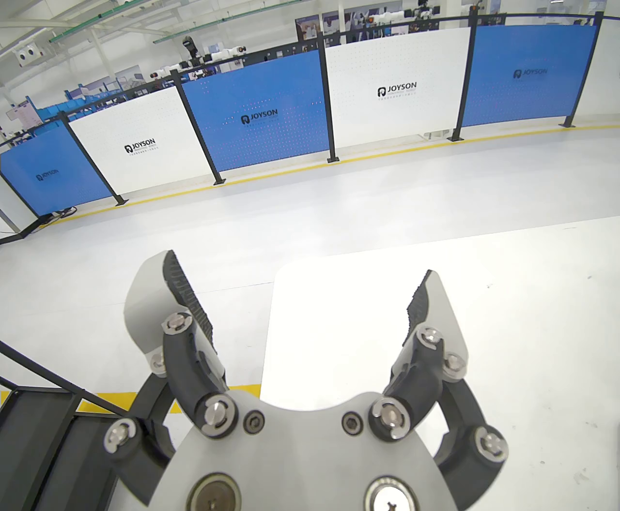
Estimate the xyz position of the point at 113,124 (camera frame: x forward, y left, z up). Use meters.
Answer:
(2.381, 2.053, 1.498)

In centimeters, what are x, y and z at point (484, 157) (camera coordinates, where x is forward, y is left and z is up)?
(214.1, -176.2, 100.0)

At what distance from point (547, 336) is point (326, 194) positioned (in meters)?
1.988

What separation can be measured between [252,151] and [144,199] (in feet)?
5.005

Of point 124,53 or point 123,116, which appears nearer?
point 123,116

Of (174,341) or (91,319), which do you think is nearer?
(174,341)

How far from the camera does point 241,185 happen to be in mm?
2630

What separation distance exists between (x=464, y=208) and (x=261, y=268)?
154.1cm

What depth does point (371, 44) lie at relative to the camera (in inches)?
80.54

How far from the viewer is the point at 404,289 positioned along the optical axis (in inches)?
16.11

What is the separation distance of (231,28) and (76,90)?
2.898m

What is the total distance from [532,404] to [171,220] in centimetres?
268.2

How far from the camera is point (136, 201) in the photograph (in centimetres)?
288.0

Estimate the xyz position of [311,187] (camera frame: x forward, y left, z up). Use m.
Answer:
(2.291, -0.095, 0.727)

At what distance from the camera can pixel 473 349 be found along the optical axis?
31.4 centimetres

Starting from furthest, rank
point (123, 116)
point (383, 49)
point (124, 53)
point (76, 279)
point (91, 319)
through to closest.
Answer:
point (124, 53), point (123, 116), point (383, 49), point (76, 279), point (91, 319)

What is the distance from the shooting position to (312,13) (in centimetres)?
361.0

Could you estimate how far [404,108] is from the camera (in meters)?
2.412

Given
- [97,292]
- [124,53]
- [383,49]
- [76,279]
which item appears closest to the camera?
[97,292]

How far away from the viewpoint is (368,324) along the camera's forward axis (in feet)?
1.217

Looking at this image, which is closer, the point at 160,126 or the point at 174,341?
the point at 174,341

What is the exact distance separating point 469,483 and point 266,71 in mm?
2878

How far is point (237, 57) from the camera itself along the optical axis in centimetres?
216.5
